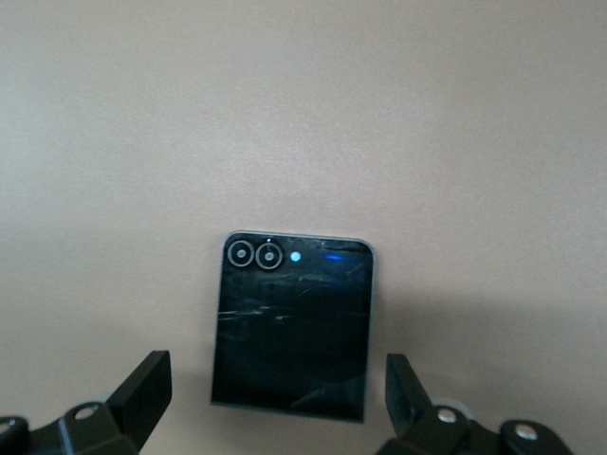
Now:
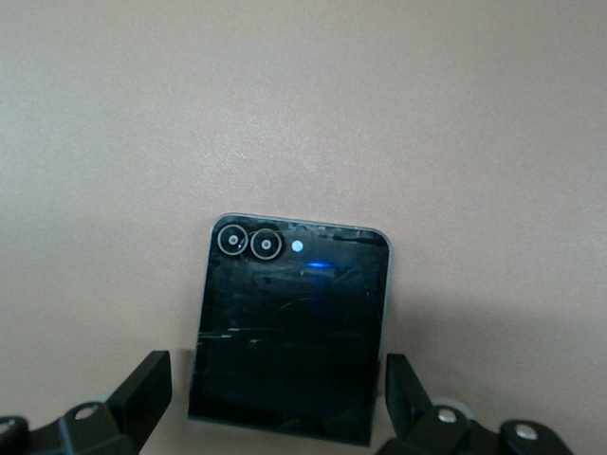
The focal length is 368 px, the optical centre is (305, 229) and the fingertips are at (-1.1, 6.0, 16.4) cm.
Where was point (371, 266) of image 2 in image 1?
[358, 272]
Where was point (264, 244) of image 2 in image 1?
[267, 256]
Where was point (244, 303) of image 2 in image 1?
[253, 307]
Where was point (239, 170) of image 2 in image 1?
[244, 191]
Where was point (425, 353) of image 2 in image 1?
[412, 343]
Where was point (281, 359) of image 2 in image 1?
[286, 352]
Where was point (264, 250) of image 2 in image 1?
[267, 261]
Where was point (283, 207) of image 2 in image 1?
[282, 222]
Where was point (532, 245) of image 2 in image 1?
[500, 246]
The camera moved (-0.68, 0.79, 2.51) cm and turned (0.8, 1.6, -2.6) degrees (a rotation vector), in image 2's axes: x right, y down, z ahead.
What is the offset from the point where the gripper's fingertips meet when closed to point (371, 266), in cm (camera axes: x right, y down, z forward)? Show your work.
Match in image 1: (358, 272)
Lens distortion: small
Without the rotation = (358, 272) rotated by (-0.8, -1.6, 2.6) degrees = (346, 279)
Parallax in x = 346 - 371 = -25 px
Pixels from centre = 346 - 305 = 41 px
Depth = (focal length × move right - pixels from centre × move ahead) / parallax = (368 × (-0.68) - 41 × 2.51) / (-25) = (-250.24 - 102.91) / (-25) = -353.15 / (-25) = 14.1 cm
Right of the camera = (x - centre x) × depth / focal length = (371 - 305) × 14.1 / 368 = 2.5 cm
Down from the camera = (y - centre y) × depth / focal length = (266 - 229) × 14.1 / 368 = 1.4 cm
Offset = (right, down, depth) - fingertips = (2.5, 1.4, 14.1) - (-1.1, 6.0, 16.4) = (3.6, -4.6, -2.3) cm
Would closing now pinch that exact spot? no
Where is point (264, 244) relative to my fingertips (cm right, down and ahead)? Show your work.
Match in image 1: (267, 256)
Lens distortion: small
Without the rotation = (267, 256) rotated by (-0.8, -1.6, 2.6) degrees = (255, 259)
Parallax in y = 259 - 244 = 15 px
Pixels from centre = 259 - 229 = 30 px
Depth = (focal length × move down - pixels from centre × move ahead) / parallax = (368 × 0.79 - 30 × 2.51) / 15 = (290.72 - 75.3) / 15 = 215.42 / 15 = 14.4 cm
Right of the camera = (x - centre x) × depth / focal length = (264 - 305) × 14.4 / 368 = -1.6 cm
Down from the camera = (y - centre y) × depth / focal length = (244 - 229) × 14.4 / 368 = 0.6 cm
Offset = (right, down, depth) - fingertips = (-1.6, 0.6, 14.4) - (-1.1, 6.0, 16.4) = (-0.5, -5.4, -2.0) cm
Would closing now pinch that exact spot? no
